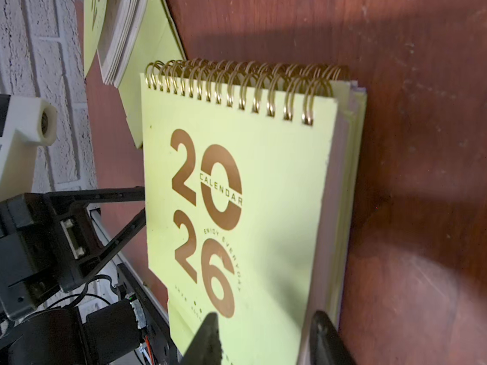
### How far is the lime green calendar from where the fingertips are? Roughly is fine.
About 6 cm

